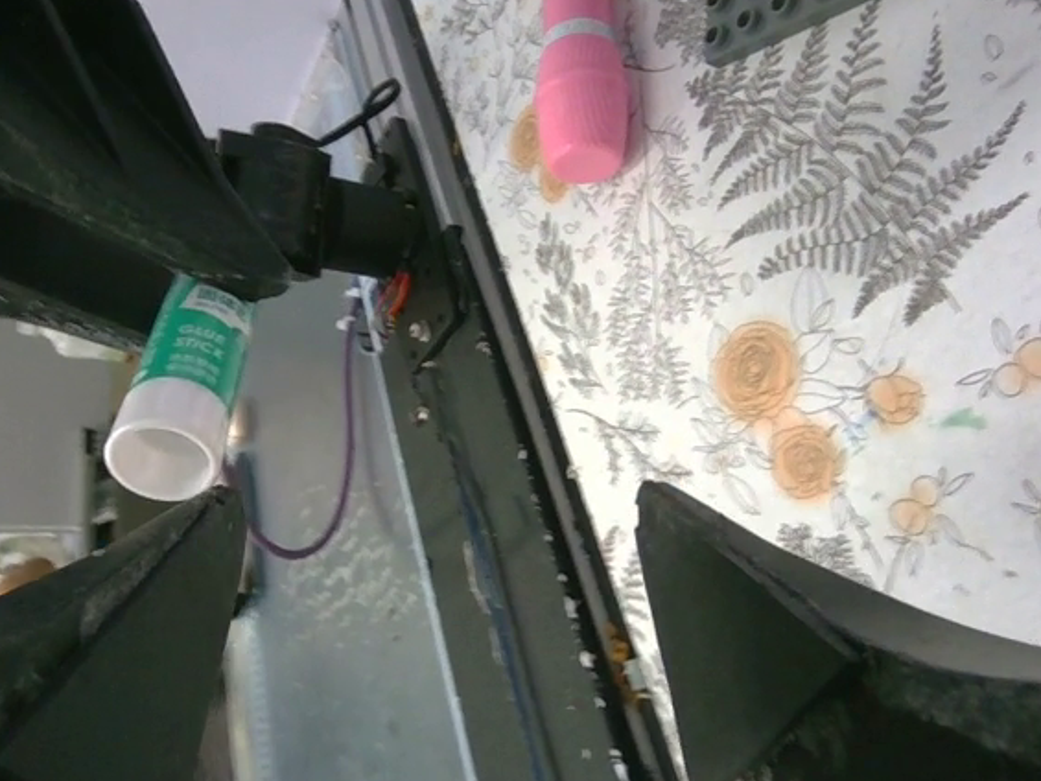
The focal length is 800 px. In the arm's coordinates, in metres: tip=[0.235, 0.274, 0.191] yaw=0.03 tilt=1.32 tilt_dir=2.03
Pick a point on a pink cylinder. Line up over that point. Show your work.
Pink cylinder: at (581, 93)
Going straight down, the gripper lands at: (963, 516)
Error right in the image ≈ -0.120 m
Error up in the image ≈ 0.197 m
Image right, in the arm's axes = (cos(yaw), sin(yaw)) = (cos(0.03), sin(0.03)) = (1.000, 0.030)
Image up, in the arm's axes = (-sin(yaw), cos(yaw)) = (-0.030, 1.000)
Move = error right * image right + error up * image up = -0.120 * (1.000, 0.030) + 0.197 * (-0.030, 1.000) = (-0.126, 0.193) m
Target = tip + move = (0.235, 0.274) + (-0.126, 0.193) = (0.109, 0.467) m
Distance to move = sqrt((-0.126)^2 + 0.193^2) = 0.230 m
Lined up before moving (within 0.02 m)? 0.230 >= 0.02, so no
